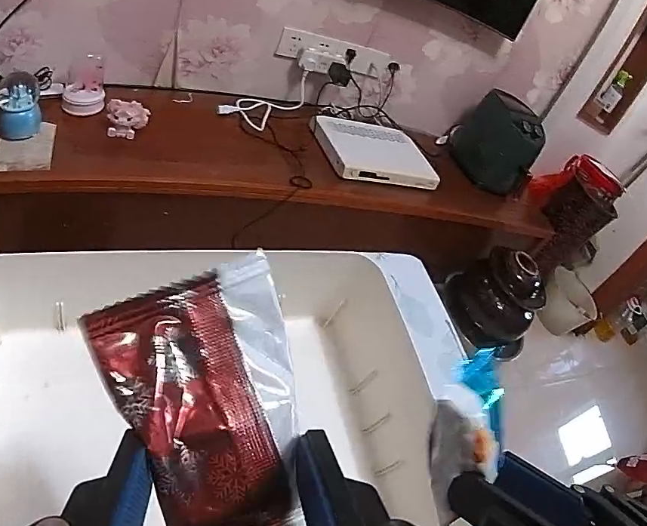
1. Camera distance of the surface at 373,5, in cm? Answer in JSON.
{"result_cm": 112.5}
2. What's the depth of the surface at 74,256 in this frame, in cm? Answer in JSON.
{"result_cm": 26.7}
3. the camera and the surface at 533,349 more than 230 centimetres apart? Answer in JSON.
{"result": false}
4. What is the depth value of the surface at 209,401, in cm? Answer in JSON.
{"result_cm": 10.7}
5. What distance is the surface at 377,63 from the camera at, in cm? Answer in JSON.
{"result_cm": 127.2}
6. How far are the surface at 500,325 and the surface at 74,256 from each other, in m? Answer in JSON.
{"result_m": 1.314}
